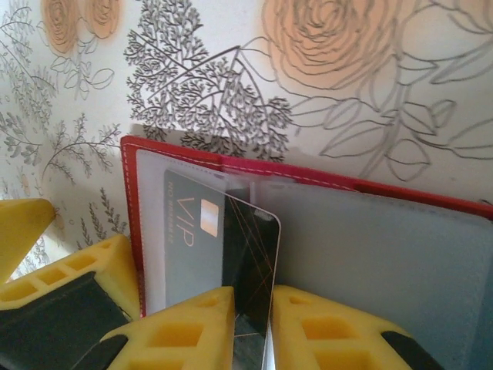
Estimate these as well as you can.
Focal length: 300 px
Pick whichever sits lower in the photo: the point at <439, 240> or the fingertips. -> the fingertips
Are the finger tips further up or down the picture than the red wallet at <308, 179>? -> down
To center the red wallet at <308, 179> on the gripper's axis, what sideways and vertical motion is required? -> 0.016 m right, 0.037 m up
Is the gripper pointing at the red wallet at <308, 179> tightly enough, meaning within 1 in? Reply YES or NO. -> NO
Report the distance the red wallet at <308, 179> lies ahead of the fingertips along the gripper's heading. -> 0.008 m
